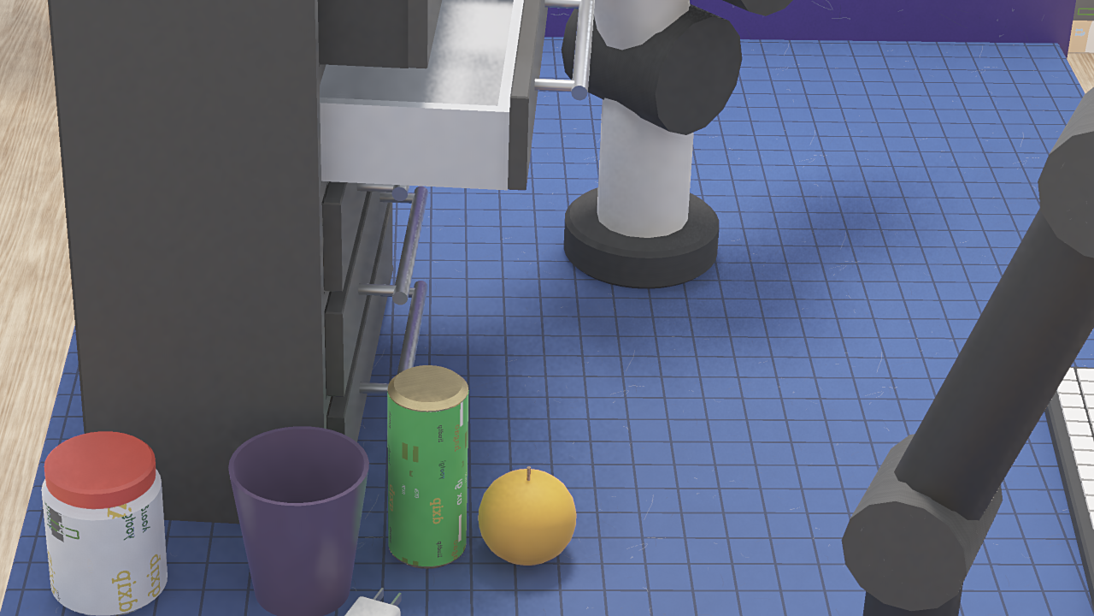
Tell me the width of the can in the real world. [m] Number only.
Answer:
0.05
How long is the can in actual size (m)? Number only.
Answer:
0.14
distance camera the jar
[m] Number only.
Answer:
1.50
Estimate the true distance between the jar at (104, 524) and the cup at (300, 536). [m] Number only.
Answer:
0.12
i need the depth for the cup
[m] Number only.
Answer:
1.50
